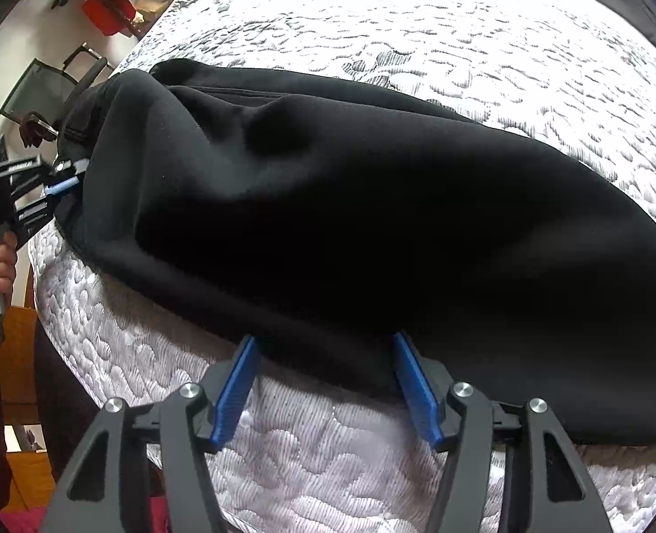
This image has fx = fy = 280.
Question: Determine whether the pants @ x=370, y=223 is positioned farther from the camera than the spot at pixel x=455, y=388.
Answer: Yep.

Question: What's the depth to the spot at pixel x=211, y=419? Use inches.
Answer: The depth is 2.6 inches.

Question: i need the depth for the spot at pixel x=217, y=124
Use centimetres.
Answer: Somewhere near 14.4 centimetres.

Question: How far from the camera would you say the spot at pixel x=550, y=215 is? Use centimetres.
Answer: Its depth is about 9.1 centimetres.

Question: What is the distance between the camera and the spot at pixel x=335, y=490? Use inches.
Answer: The camera is 4.2 inches from the spot at pixel x=335, y=490.

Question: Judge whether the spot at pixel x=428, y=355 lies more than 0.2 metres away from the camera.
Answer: Nope.

